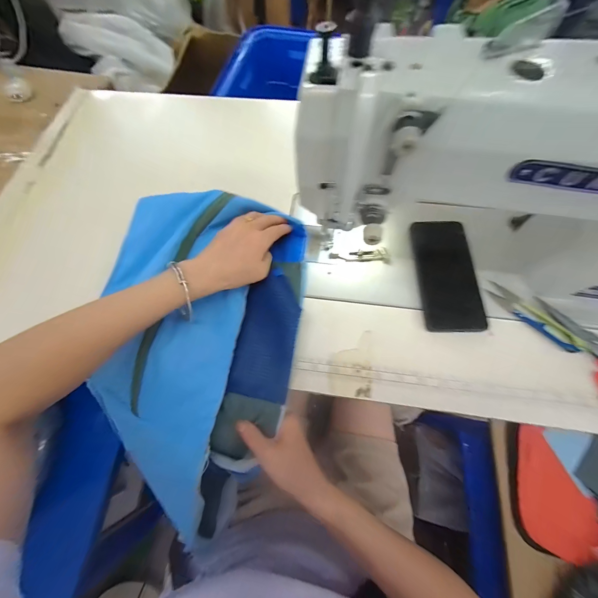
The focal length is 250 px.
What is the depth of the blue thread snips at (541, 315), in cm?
32.3
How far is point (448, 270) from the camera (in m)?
0.339
